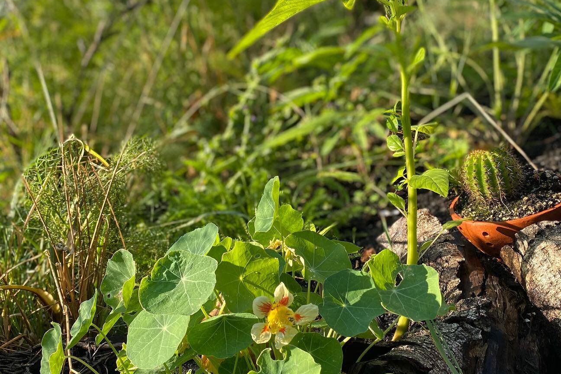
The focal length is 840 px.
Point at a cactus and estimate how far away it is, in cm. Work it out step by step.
Pixel: (492, 175)
Edge pixels: (461, 171), (524, 179)
Span in pixels = √((524 - 461)² + (179 - 171)²) = 64 px
Actual span ≈ 6.0 cm
Depth = focal length · actual span / span in pixels = 840 · 6.0 / 64 = 78.8 cm
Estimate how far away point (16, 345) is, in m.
0.83
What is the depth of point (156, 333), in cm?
57.7
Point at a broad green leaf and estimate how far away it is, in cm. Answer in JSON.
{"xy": [279, 18], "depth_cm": 62.2}
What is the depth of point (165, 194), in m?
1.10
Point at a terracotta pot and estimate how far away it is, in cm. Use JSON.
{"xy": [511, 227], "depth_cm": 76.5}
